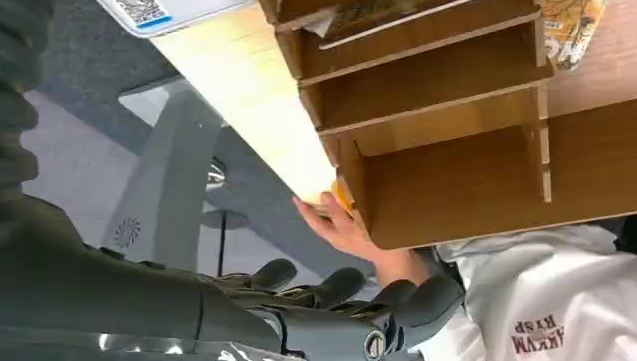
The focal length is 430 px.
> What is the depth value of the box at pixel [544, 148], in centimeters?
Roughly 20.3 centimeters.
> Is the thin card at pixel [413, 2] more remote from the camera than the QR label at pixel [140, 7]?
no
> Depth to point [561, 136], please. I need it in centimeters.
Close to 24.0 centimeters.
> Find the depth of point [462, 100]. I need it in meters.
About 0.187 meters from the camera.
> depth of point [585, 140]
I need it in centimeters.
It's roughly 23.3 centimeters from the lens.
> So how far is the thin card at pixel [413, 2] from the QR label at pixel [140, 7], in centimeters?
Straight line: 15.6 centimeters.
